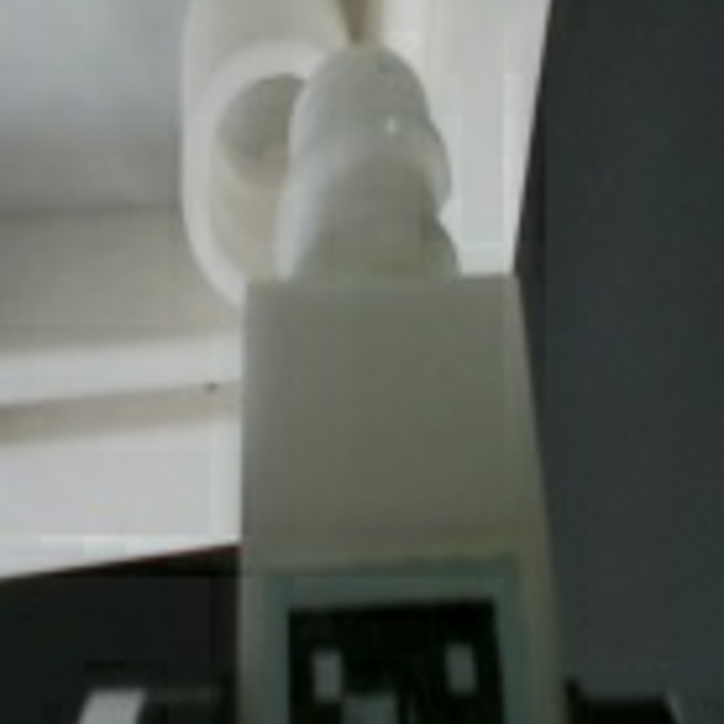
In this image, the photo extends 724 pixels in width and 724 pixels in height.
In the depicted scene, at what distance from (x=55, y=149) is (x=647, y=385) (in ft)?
0.489

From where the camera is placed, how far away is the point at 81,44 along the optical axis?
157 millimetres

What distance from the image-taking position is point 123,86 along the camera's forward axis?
0.161 metres

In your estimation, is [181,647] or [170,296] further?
[181,647]

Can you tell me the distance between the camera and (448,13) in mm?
138

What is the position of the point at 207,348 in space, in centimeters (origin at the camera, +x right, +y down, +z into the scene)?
(-3.1, -0.2, 16.7)

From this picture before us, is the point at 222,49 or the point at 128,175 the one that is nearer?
the point at 222,49

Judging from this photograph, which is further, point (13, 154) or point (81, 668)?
point (81, 668)

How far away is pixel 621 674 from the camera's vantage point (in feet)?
0.864

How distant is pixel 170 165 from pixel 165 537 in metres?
0.043

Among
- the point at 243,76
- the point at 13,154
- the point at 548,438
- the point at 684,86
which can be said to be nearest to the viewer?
the point at 243,76

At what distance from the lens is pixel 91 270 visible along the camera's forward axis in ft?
0.549

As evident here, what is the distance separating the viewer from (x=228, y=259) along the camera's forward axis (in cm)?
15.4

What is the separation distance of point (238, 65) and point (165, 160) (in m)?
0.034

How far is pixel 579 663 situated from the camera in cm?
25.8

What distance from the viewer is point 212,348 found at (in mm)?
167

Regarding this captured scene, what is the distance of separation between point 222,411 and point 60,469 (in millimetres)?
32

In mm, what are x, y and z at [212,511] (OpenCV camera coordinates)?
(-31, 17, 171)

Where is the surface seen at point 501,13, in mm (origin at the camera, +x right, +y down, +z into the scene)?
(23, -33, 139)

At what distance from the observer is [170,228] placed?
0.563ft

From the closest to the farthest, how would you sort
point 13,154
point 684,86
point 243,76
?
point 243,76
point 13,154
point 684,86

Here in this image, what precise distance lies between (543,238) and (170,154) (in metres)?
0.086

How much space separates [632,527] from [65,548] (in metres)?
0.154
